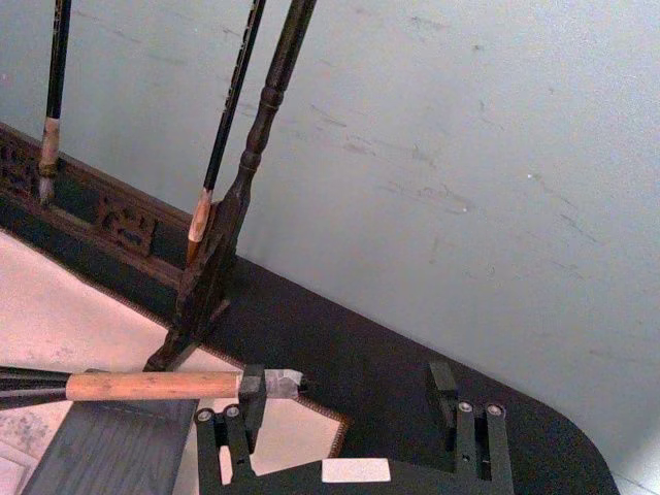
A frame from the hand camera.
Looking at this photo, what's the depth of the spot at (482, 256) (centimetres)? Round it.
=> approx. 40 centimetres
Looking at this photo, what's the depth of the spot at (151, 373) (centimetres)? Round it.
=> approx. 20 centimetres
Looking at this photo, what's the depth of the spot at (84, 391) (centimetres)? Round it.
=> approx. 20 centimetres
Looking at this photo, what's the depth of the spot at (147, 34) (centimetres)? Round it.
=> approx. 42 centimetres
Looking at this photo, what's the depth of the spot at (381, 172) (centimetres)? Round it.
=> approx. 40 centimetres
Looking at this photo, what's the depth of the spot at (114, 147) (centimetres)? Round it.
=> approx. 47 centimetres
